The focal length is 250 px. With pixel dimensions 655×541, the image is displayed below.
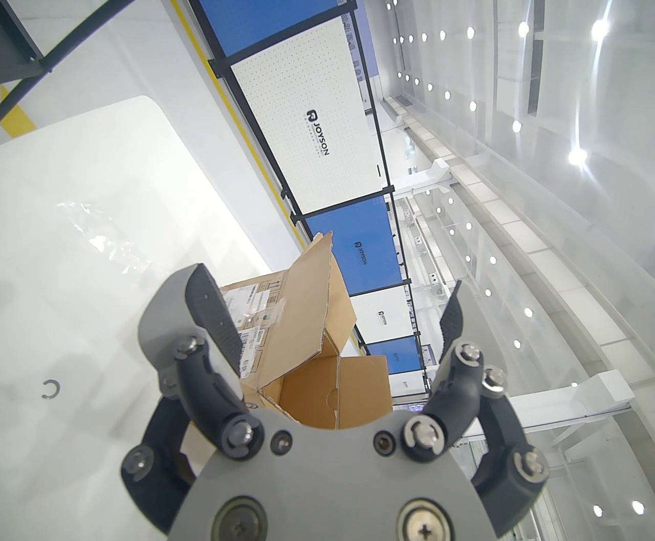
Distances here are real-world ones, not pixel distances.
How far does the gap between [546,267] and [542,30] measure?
13.819 ft

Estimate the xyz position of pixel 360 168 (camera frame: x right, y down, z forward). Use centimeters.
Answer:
(25.3, -101.7, 242.6)

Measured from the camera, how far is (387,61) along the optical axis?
7.195m

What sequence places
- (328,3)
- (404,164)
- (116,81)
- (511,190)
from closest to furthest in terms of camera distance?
(116,81), (328,3), (511,190), (404,164)

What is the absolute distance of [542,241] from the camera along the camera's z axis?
16.371 feet

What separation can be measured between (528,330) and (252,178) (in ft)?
20.661

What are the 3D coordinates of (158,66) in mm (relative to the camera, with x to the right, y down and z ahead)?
(-1004, -1156, 1290)

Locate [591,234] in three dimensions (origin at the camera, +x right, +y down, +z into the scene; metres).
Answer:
(4.542, -0.628, 4.035)

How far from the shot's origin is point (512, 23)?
12.911 feet

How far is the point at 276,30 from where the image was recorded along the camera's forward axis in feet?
5.750

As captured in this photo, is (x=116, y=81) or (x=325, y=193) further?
(x=325, y=193)

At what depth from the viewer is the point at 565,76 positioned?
3539mm

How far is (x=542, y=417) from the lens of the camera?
13.791 ft

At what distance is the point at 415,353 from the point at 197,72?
455.6cm

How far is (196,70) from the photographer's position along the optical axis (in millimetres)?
1625

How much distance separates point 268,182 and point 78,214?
227.7 centimetres

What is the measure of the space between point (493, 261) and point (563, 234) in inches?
63.26

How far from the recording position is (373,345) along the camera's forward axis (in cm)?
426.1

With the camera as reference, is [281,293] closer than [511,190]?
Yes

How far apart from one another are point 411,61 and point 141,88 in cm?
873.0

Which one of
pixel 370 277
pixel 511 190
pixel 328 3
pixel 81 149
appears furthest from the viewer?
pixel 511 190

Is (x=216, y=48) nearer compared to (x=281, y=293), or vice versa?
(x=281, y=293)

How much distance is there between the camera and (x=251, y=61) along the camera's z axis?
6.129ft
